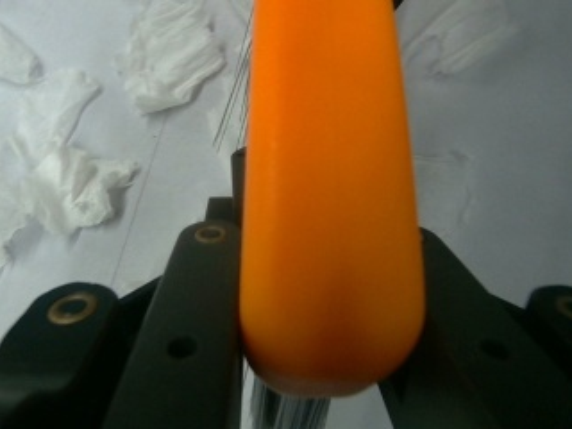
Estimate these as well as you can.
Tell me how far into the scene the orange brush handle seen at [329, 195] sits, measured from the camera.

approx. 64 millimeters

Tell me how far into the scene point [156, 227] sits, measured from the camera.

approx. 171 millimeters

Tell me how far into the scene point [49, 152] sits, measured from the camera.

approx. 179 millimeters

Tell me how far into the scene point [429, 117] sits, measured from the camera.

approx. 164 millimeters

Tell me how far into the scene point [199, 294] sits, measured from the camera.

approx. 68 millimeters

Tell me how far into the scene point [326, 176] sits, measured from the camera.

approx. 64 millimeters

